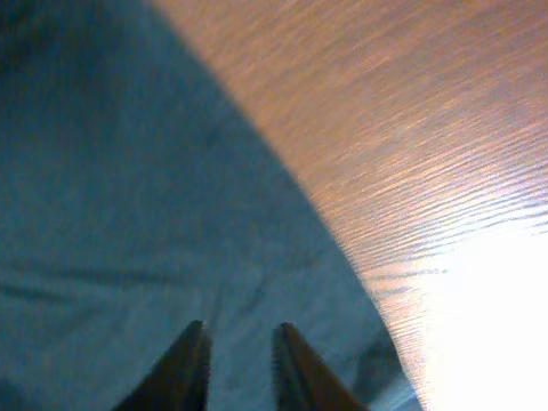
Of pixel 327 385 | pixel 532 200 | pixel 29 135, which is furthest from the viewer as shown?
pixel 29 135

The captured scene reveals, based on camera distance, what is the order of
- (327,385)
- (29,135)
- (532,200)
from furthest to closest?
(29,135)
(532,200)
(327,385)

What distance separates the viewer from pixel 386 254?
0.799 ft

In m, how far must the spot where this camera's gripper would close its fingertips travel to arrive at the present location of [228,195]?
0.159

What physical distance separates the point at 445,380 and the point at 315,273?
0.113 metres

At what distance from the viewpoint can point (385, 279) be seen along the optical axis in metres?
0.247

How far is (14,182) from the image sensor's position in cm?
26.3

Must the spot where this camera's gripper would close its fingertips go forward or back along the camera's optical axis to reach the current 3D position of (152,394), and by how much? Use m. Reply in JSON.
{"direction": "back", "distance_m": 0.038}

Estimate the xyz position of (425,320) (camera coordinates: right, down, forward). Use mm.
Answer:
(98, 75, 250)

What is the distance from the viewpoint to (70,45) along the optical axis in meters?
0.237

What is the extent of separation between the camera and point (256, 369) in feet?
0.889

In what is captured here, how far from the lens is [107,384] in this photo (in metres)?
0.290

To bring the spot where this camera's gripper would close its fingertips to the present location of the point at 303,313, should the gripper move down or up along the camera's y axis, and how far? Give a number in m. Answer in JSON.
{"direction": "down", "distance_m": 0.040}

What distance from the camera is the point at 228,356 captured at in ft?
0.891

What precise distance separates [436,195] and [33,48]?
284 millimetres

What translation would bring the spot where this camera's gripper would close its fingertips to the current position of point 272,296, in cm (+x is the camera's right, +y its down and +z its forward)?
(0.7, 2.8, 16.3)

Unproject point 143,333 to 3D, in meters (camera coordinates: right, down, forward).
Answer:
(-0.101, 0.099, 0.276)

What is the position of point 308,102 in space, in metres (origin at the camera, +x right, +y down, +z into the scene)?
(0.021, -0.063, 0.230)

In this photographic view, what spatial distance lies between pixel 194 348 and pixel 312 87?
0.613 ft

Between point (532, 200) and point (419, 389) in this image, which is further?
point (419, 389)

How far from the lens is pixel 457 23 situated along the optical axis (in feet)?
0.698

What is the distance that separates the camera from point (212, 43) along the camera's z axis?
22.8 centimetres

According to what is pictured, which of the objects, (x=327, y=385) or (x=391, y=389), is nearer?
(x=327, y=385)

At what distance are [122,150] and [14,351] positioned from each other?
20.6cm

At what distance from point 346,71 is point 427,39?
0.152ft

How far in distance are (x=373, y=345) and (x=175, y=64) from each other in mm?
228

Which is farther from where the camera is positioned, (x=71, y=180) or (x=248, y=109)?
(x=71, y=180)
